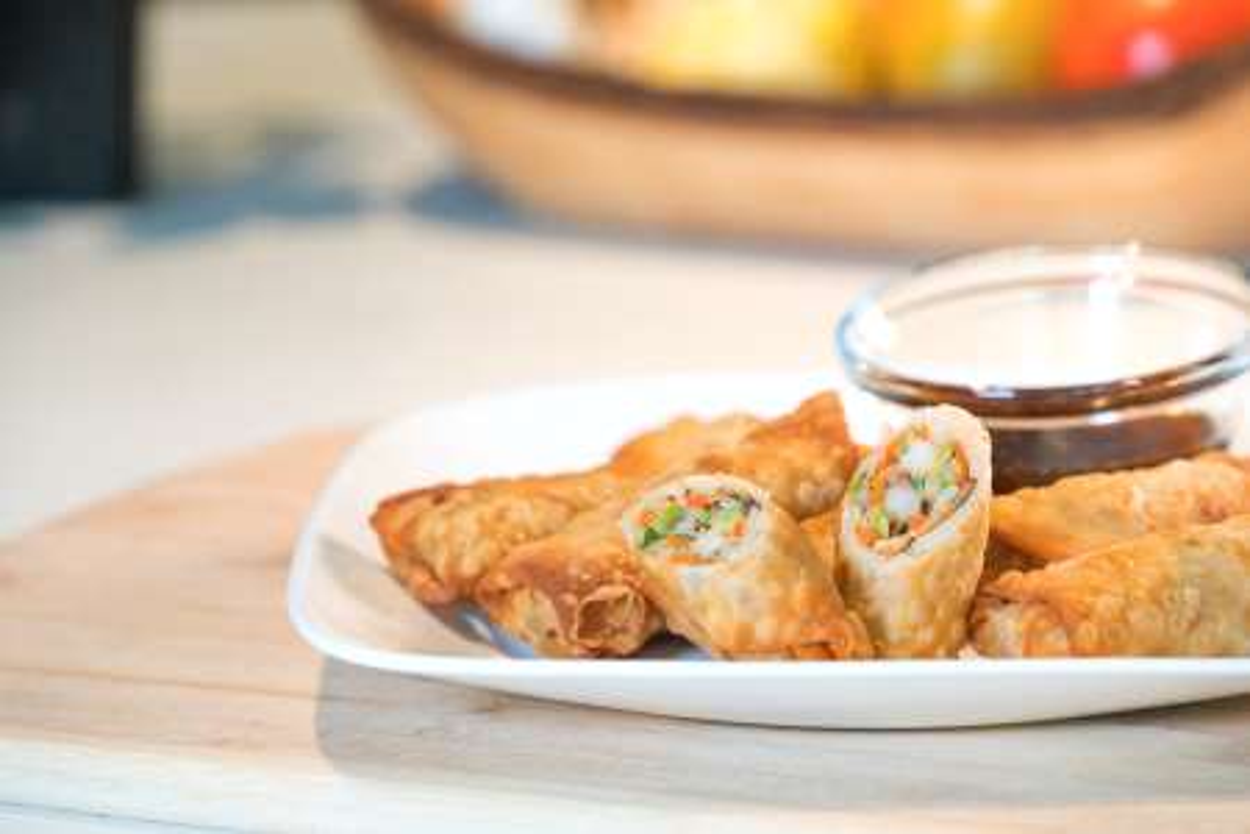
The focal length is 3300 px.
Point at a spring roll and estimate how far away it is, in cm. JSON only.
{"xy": [520, 507], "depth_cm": 70.6}
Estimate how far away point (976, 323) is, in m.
0.782
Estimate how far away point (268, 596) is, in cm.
72.4
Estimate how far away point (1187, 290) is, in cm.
77.1
